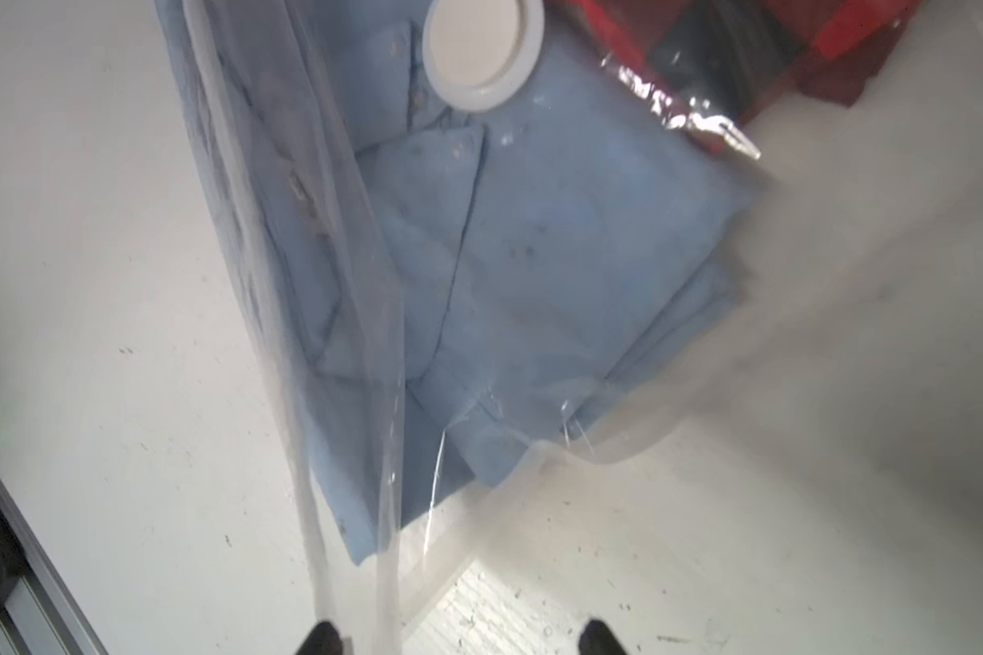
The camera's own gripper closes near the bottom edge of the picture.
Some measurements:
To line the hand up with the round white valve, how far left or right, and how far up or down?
11 millimetres right, then 94 millimetres up
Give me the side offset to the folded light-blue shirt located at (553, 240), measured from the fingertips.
35 millimetres right
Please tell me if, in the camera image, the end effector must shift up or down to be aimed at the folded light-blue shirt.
Up
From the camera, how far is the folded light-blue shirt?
187 millimetres
